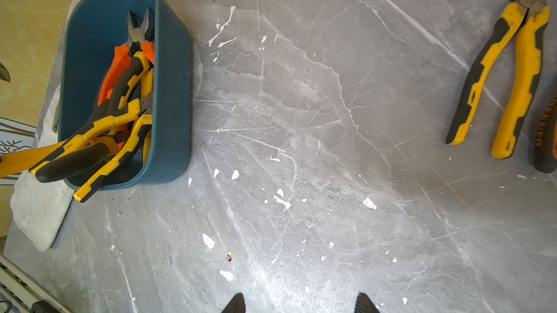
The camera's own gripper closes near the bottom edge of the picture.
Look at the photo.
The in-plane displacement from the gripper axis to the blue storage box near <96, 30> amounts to 28.5 cm left and 13.9 cm up.
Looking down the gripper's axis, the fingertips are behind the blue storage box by 29.1 cm.
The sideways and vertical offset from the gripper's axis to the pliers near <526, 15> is 20.2 cm right and 13.2 cm up.
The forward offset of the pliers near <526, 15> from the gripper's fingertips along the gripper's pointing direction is 16.8 cm.
